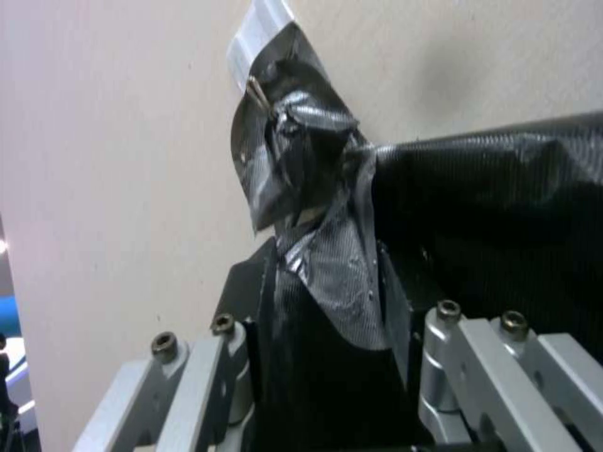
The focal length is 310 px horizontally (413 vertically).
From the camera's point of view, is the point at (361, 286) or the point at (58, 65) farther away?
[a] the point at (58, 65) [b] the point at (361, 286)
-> [a]
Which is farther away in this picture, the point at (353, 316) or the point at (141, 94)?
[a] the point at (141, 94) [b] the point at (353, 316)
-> [a]
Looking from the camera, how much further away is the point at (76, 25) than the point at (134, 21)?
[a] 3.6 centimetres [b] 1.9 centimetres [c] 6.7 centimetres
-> [c]
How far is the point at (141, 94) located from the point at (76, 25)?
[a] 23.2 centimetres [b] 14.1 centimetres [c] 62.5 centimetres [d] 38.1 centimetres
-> [b]
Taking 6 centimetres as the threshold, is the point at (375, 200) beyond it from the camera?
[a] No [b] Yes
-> [b]
